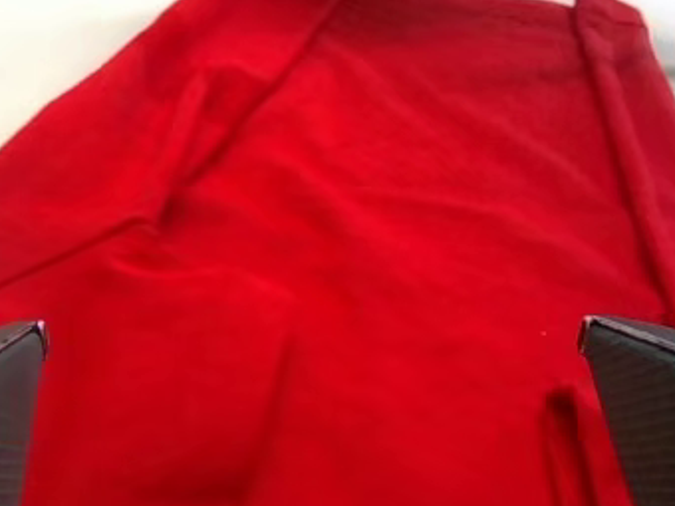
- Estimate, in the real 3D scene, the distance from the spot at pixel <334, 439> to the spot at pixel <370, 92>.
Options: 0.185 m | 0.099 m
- 0.185 m
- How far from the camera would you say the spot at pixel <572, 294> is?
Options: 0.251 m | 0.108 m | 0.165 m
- 0.251 m
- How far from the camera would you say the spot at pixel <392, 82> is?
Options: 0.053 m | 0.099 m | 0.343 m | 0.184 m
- 0.343 m
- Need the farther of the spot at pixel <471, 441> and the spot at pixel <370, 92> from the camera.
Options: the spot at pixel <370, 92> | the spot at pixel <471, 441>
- the spot at pixel <370, 92>
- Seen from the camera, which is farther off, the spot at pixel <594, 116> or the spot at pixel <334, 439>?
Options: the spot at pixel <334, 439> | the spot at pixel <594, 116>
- the spot at pixel <594, 116>
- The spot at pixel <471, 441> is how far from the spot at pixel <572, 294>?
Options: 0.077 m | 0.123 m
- 0.077 m
